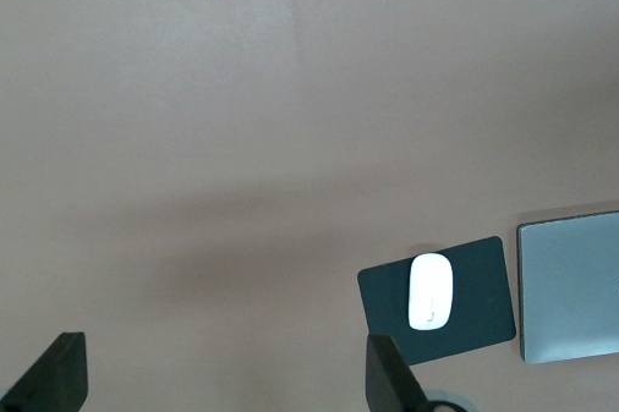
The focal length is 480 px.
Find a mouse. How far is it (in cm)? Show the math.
Location: (431, 283)
Edge pixels: (409, 291), (452, 291)
Size in the image = 452 − 409 = 43 px
Real size ≈ 6.0 cm
Distance from the camera = focal length × real size ÷ size in the image = 480 × 6.0 ÷ 43 = 67.0 cm
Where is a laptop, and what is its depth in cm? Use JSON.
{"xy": [580, 263], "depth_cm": 65.8}
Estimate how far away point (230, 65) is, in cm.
59.7
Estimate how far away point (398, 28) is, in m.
0.596
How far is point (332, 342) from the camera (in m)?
0.671
